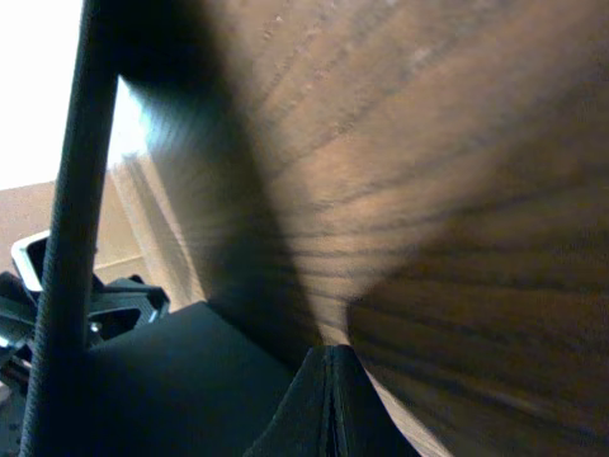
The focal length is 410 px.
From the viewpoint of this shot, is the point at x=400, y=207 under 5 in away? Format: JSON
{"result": true}
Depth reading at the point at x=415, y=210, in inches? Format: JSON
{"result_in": 2.4}
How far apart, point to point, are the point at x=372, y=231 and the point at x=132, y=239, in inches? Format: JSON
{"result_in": 39.6}
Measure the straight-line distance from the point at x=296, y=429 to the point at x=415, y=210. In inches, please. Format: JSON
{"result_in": 1.4}
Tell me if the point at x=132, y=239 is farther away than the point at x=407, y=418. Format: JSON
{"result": true}
